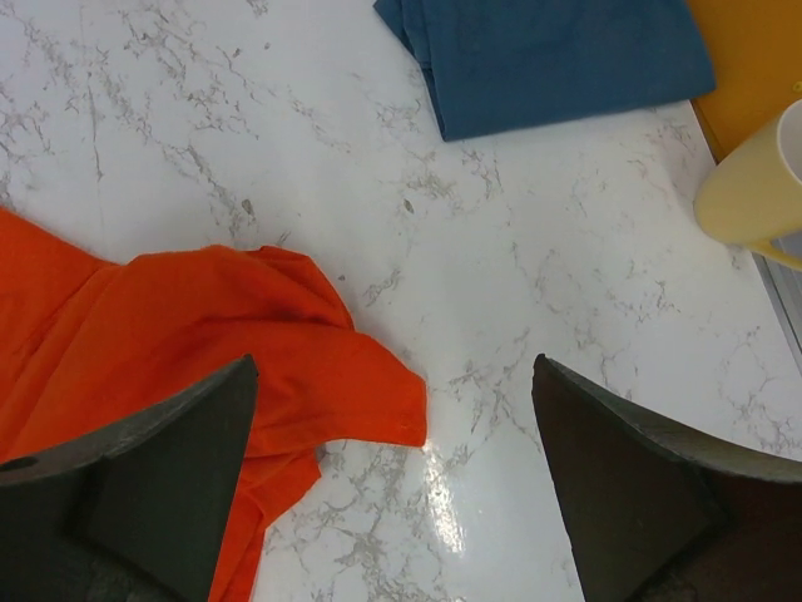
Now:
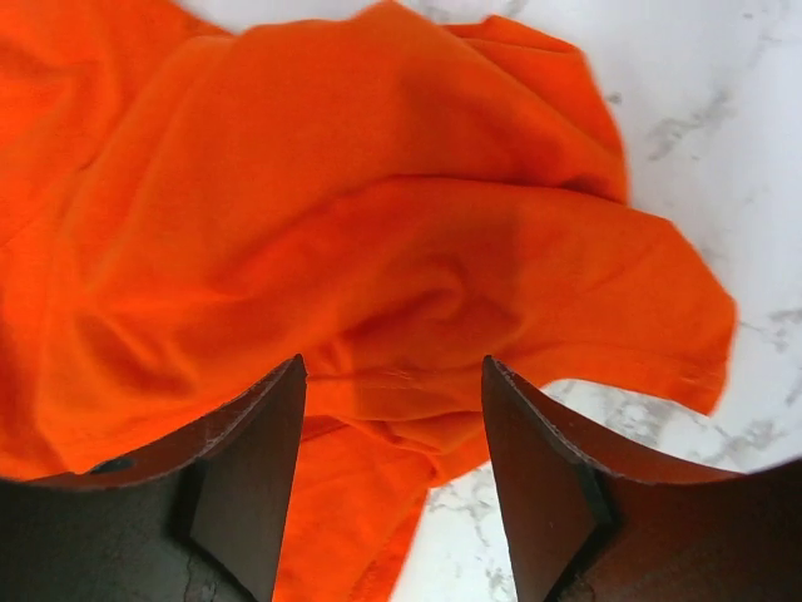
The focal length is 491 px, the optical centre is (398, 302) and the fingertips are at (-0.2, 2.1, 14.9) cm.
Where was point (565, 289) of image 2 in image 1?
[317, 377]
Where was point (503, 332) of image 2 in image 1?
[282, 405]
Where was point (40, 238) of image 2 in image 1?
out of view
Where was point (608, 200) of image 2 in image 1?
[332, 328]
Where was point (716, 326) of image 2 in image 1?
[412, 392]
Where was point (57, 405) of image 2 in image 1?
out of view
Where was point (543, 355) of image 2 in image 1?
[317, 421]
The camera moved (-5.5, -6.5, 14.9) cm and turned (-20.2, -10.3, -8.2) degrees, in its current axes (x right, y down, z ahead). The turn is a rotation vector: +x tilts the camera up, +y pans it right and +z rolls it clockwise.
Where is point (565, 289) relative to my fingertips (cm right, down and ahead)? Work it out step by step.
Same point in image 1: (317, 377)
Lens distortion: small
Without the rotation = (317, 377) rotated by (20.2, 10.3, 8.2) degrees = (409, 196)
Shift in x = 409 - 565 = -156 px
Pixels from centre = 409 - 398 = 11 px
Depth = (focal length * move right - pixels from centre * move ahead) / shift = (491 * (-5.5) - 11 * 14.9) / (-156) = (-2700.5 - 163.9) / (-156) = -2864.4 / (-156) = 18.4 cm
Right of the camera = (x - centre x) * depth / focal length = (565 - 398) * 18.4 / 491 = 6.3 cm
Down from the camera = (y - centre y) * depth / focal length = (289 - 302) * 18.4 / 491 = -0.5 cm
Offset = (right, down, depth) - fingertips = (6.3, -0.5, 18.4) - (-0.2, 2.1, 14.9) = (6.5, -2.6, 3.5) cm
Between the fingers? no
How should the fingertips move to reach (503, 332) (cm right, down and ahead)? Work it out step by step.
Same point in image 1: (282, 405)
Lens distortion: small
Without the rotation = (282, 405) rotated by (20.2, 10.3, 8.2) degrees = (373, 219)
Shift in x = 373 - 503 = -130 px
Pixels from centre = 373 - 398 = -25 px
Depth = (focal length * move right - pixels from centre * move ahead) / shift = (491 * (-5.5) - (-25) * 14.9) / (-130) = (-2700.5 - (-372.5)) / (-130) = -2328 / (-130) = 17.9 cm
Right of the camera = (x - centre x) * depth / focal length = (503 - 398) * 17.9 / 491 = 3.8 cm
Down from the camera = (y - centre y) * depth / focal length = (332 - 302) * 17.9 / 491 = 1.1 cm
Offset = (right, down, depth) - fingertips = (3.8, 1.1, 17.9) - (-0.2, 2.1, 14.9) = (4.0, -1.0, 3.0) cm
Between the fingers? no
